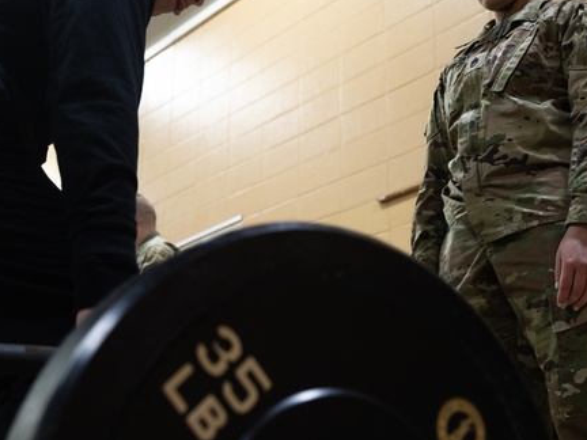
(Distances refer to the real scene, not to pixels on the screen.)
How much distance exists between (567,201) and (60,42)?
3.59 ft

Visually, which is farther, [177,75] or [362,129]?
[177,75]

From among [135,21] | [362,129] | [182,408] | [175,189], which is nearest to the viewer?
[182,408]

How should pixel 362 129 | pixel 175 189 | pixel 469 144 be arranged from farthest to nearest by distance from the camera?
pixel 175 189
pixel 362 129
pixel 469 144

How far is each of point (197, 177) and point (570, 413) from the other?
12.3 feet

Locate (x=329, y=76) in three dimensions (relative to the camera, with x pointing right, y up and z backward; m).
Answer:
(0.17, 0.68, -4.49)

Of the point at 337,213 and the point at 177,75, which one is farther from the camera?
the point at 177,75

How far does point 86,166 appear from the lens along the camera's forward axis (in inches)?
39.7

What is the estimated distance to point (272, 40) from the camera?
496 cm

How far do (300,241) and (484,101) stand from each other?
55.3 inches

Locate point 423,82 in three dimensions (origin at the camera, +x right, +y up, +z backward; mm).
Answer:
(533, 568, -3929)

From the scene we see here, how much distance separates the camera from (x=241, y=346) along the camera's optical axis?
638 mm

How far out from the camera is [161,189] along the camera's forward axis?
5551mm

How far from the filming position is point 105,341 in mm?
572

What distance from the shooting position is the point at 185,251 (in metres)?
0.63

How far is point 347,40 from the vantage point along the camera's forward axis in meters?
4.44

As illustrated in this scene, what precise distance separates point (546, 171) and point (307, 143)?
2673mm

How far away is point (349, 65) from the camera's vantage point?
438 cm

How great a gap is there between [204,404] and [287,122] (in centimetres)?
411

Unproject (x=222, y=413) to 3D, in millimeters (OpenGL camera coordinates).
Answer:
(-46, -125, -620)

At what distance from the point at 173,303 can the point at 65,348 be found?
0.23 feet

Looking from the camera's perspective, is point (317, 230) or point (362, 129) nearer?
point (317, 230)

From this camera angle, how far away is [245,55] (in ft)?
16.9
